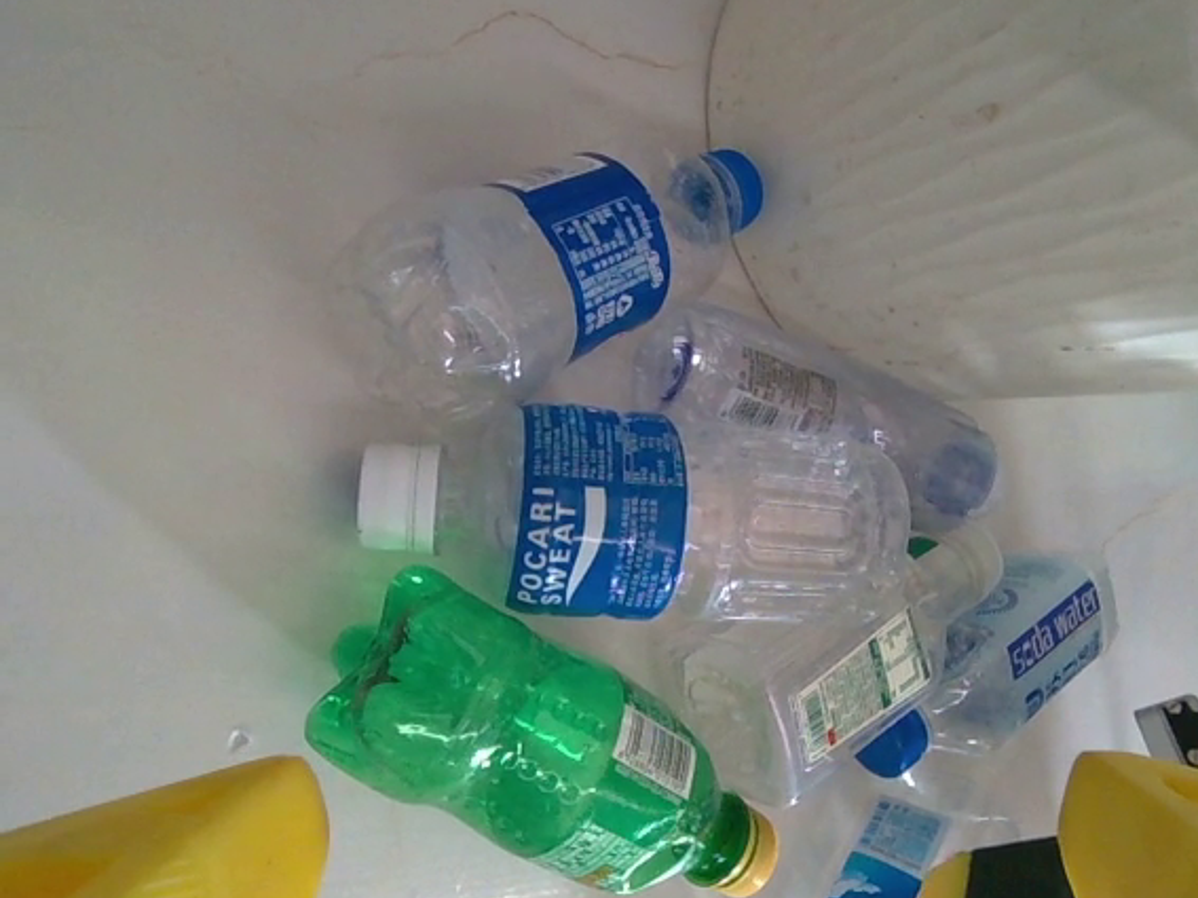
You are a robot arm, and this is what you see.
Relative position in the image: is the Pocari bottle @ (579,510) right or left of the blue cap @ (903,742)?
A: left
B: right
A
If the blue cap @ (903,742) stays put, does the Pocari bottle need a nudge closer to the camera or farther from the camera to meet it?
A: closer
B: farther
B
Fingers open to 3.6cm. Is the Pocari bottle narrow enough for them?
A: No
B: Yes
A
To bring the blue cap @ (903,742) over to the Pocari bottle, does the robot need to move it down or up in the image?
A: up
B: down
A
